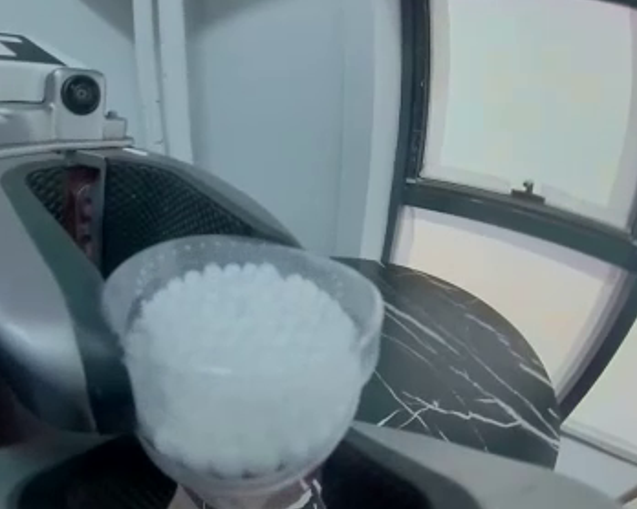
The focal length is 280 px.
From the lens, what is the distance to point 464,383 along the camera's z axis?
0.46 meters

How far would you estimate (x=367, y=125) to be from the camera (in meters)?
0.75

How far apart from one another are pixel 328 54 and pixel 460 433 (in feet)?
3.05

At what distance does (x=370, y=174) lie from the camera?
800 mm

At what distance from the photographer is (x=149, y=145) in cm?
92.5

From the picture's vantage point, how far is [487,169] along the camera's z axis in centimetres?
94.5

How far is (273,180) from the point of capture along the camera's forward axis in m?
0.98

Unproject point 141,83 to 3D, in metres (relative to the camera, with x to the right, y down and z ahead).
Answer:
(-0.636, -0.682, 0.834)

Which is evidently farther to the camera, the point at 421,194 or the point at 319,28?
the point at 421,194

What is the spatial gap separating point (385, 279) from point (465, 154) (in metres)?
0.58

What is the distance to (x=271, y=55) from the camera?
80.4 cm

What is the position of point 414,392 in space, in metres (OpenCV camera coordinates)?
(0.170, 0.227, 0.437)

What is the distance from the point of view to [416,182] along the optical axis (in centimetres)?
101.6

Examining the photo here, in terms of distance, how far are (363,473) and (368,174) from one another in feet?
2.63

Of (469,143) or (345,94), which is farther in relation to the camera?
(469,143)

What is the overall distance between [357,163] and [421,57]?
46.7 cm

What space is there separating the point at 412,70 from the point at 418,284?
27.30 inches

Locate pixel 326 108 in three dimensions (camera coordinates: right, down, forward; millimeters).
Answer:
(37, -431, 792)

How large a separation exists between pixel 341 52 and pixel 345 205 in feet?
1.47

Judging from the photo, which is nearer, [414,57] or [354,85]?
[354,85]

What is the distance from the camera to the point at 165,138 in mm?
883
